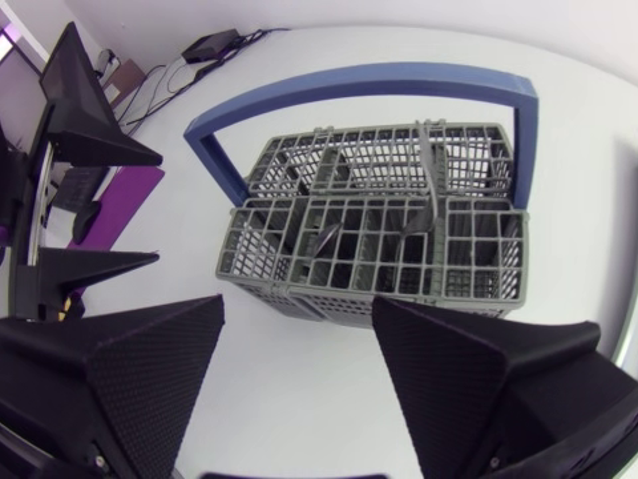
Prompt: Give me the depth of pixel column 204, row 72. Answer in a sentence.
Response: The camera is separated from pixel column 204, row 72 by 78.5 centimetres.

Prompt: the depth at pixel column 512, row 15? Answer in a sentence.
Response: In this image, the depth of pixel column 512, row 15 is roughly 37.0 centimetres.

Prompt: Estimate the distance from the camera to pixel column 227, row 92. Answer in a sentence.
Response: In camera coordinates, pixel column 227, row 92 has a depth of 65.0 centimetres.

Prompt: How far into the scene is pixel column 371, row 71, counting from the camera? Answer in a sentence.
Response: The distance from the camera to pixel column 371, row 71 is 11.9 centimetres.

Prompt: Estimate the distance from the camera to pixel column 77, row 254. Answer in a sentence.
Response: The camera is separated from pixel column 77, row 254 by 13.1 centimetres.

